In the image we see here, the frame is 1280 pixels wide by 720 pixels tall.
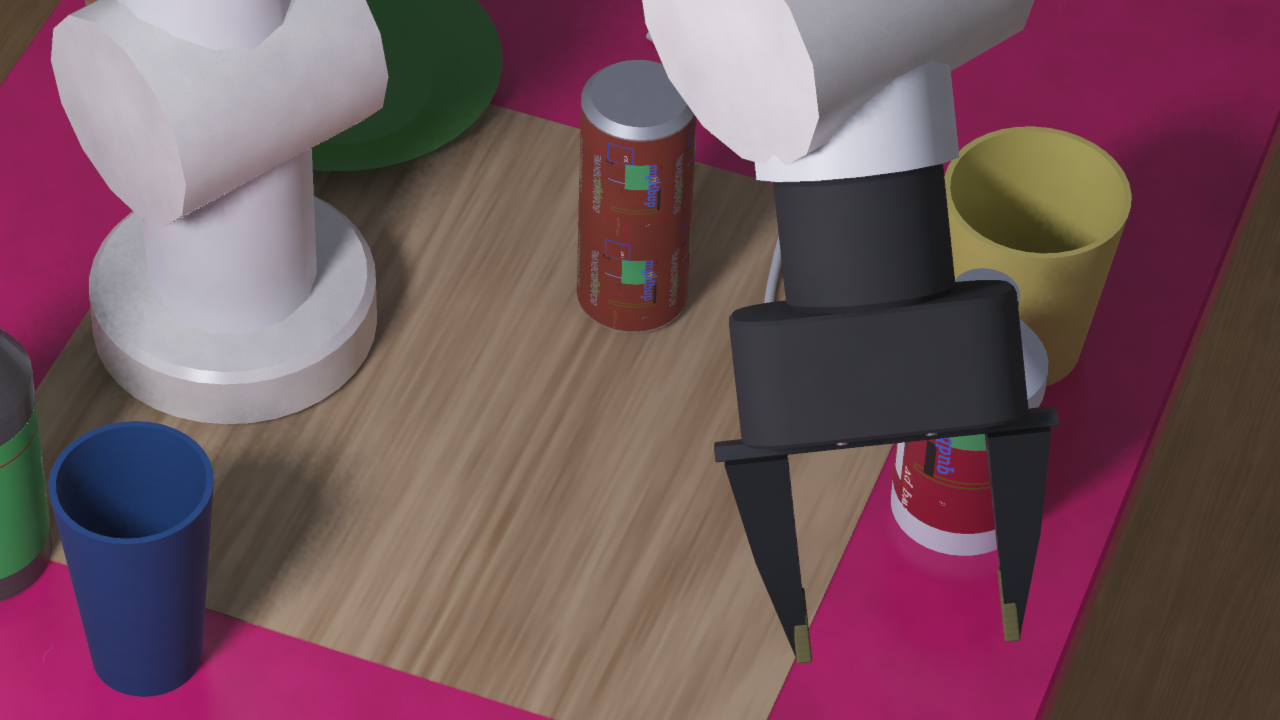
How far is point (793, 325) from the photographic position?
5.158 feet

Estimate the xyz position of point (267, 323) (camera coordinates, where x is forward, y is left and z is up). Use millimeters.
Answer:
(1937, 172, 17)

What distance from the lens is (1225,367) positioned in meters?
3.122

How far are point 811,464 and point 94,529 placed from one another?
33.8cm

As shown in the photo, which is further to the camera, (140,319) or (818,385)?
(140,319)

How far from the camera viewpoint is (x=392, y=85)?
2098mm

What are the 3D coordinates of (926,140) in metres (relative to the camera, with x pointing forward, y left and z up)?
(1.562, -0.107, 0.082)

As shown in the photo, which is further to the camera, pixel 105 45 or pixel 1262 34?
pixel 1262 34

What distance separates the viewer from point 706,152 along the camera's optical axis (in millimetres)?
2078

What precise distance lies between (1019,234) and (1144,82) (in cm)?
17.5

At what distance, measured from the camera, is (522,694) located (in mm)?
1839

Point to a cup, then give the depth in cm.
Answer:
(137,550), 174.7 cm

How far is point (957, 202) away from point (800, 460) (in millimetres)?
140

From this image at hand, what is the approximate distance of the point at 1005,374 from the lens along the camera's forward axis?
1577 mm

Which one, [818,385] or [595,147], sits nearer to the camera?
[818,385]

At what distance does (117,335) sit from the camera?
76.14 inches

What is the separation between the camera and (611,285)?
6.446 ft

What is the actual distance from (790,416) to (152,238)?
0.445m
